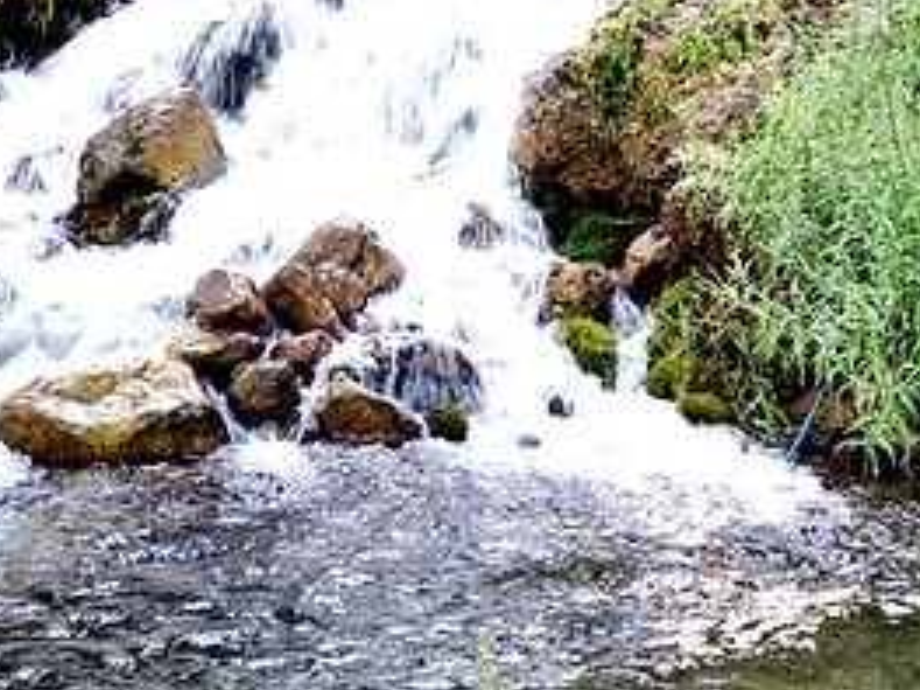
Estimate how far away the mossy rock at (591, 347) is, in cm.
741.0
